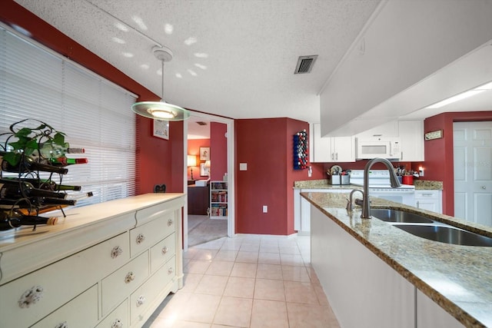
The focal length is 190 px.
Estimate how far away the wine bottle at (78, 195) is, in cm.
111.3
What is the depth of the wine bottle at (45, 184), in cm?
93.3
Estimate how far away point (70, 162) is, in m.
1.029
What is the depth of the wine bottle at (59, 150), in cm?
95.1
